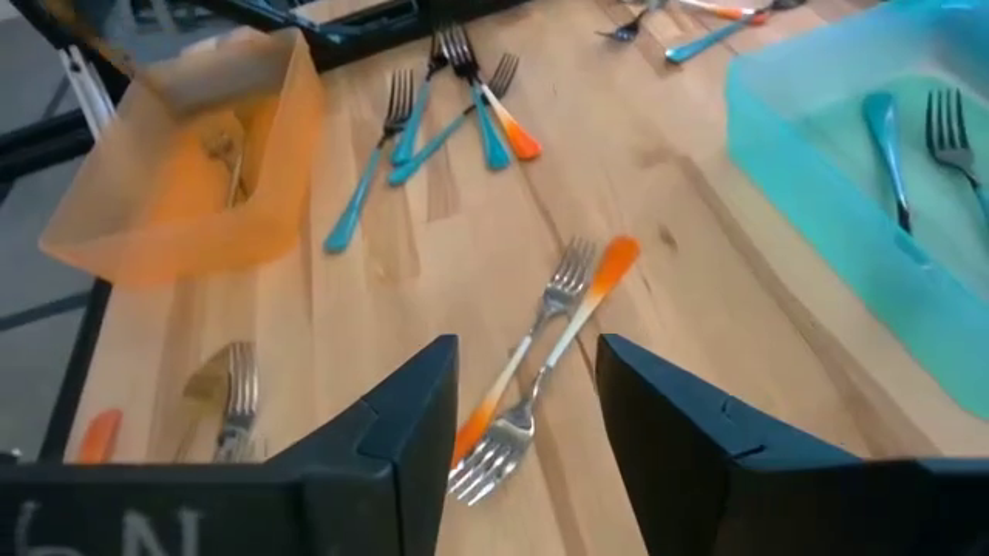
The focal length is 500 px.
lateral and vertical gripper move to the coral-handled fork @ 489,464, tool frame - Left: 1.3 cm, then down: 14.3 cm.
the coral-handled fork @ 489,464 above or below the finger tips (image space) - Below.
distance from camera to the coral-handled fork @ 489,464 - 28.1 cm.
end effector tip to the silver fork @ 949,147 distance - 38.3 cm.
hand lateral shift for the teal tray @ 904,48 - Right: 28.6 cm.
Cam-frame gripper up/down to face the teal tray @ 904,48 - Up.
